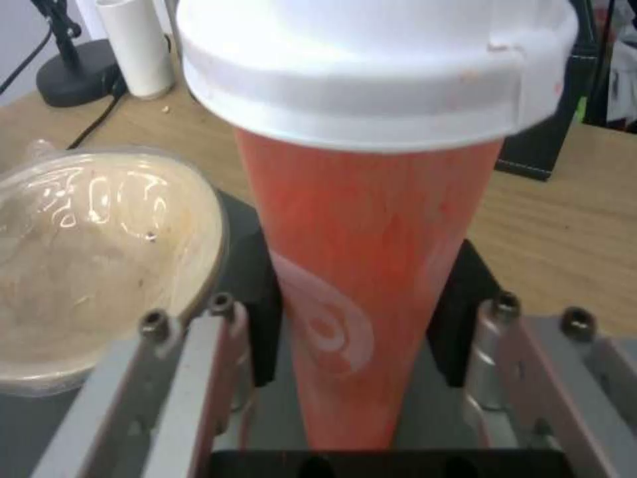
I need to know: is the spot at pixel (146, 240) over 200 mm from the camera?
Yes

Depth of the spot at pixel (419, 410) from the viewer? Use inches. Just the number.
7.8

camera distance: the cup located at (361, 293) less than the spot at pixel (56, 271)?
Yes

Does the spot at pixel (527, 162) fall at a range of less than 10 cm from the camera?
No

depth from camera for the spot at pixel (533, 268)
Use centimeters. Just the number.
25.1

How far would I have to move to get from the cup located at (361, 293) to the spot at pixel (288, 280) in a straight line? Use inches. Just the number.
0.8

